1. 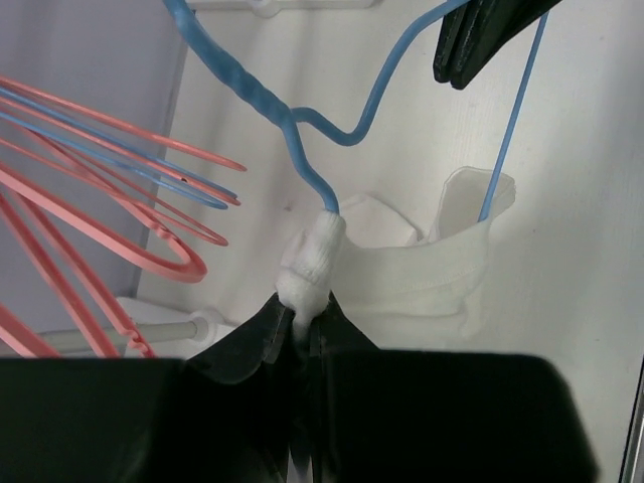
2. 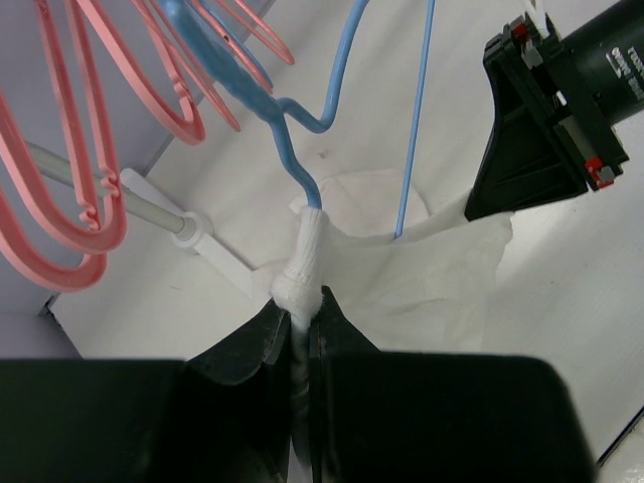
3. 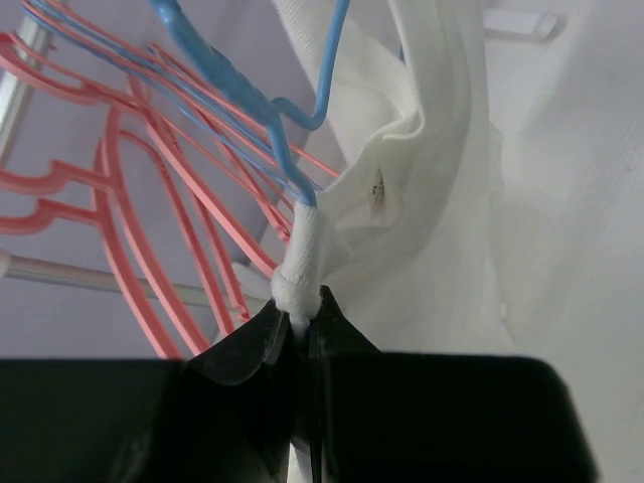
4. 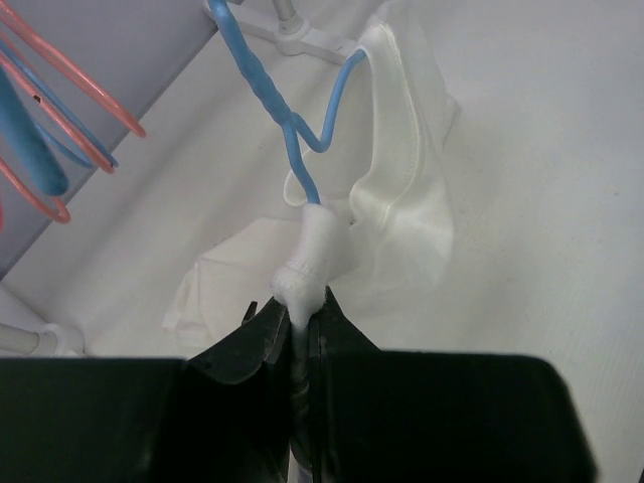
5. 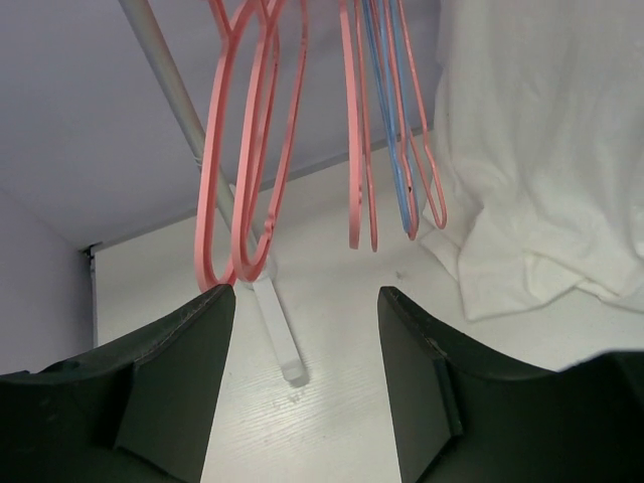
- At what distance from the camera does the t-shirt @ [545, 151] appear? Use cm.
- 60.4 cm
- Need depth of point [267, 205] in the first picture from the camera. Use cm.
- 58.9 cm
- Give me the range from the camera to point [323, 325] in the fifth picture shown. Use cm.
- 57.7 cm
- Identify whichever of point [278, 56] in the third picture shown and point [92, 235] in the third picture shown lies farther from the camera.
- point [278, 56] in the third picture shown
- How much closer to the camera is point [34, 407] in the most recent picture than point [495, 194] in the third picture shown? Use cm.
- 46.6 cm
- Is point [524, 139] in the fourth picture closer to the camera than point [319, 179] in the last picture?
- yep
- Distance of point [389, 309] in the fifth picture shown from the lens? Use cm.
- 12.5 cm
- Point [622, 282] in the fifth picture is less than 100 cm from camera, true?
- yep
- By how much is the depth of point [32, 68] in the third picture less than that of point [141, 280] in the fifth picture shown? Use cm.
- 39.1 cm
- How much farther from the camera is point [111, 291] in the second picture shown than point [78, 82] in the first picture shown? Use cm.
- 8.4 cm
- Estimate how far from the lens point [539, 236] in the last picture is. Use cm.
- 59.6 cm
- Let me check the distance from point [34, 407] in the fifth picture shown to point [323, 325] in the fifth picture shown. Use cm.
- 53.9 cm
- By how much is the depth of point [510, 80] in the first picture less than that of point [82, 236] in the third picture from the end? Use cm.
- 9.1 cm
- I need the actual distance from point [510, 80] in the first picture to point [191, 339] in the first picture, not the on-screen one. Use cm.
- 54.5 cm
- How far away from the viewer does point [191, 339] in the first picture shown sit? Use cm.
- 57.5 cm
